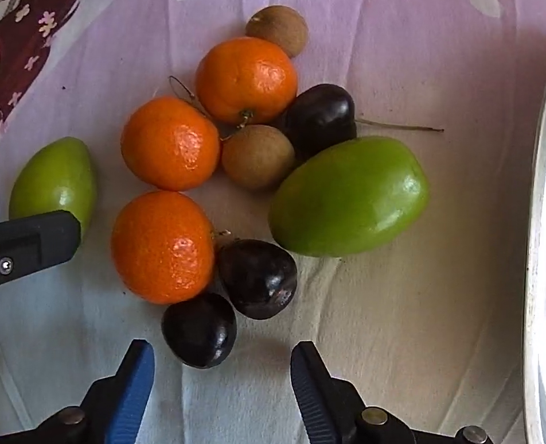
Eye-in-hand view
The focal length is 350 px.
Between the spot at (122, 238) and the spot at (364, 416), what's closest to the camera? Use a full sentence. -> Comparing the spot at (122, 238) with the spot at (364, 416), the nearer to the camera is the spot at (364, 416).
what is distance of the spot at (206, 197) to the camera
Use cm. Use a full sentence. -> From the lens, the spot at (206, 197) is about 13.6 cm away.
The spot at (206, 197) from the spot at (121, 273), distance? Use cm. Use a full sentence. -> The 3D distance between the spot at (206, 197) and the spot at (121, 273) comes to 4.5 cm.
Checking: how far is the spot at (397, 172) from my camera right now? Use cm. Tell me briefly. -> The depth of the spot at (397, 172) is 10.4 cm.
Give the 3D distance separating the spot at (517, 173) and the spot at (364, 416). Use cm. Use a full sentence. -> The spot at (517, 173) and the spot at (364, 416) sit about 11.6 cm from each other.
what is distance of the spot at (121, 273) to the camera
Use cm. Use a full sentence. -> From where the picture was taken, the spot at (121, 273) is about 11.0 cm away.
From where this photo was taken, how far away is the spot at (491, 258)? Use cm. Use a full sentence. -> Measured from the camera, the spot at (491, 258) is 12.2 cm away.
